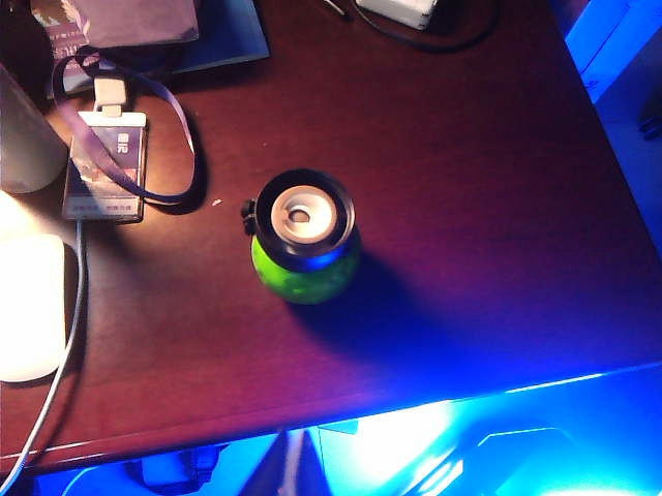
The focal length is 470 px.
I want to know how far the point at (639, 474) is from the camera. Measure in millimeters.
1050 millimeters
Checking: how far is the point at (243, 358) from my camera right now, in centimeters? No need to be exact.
36 centimeters
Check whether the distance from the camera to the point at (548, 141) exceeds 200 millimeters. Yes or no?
yes
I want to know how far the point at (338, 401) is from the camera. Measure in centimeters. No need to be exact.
35 centimeters
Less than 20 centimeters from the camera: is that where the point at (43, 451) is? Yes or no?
no
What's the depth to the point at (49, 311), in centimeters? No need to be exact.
35 centimeters
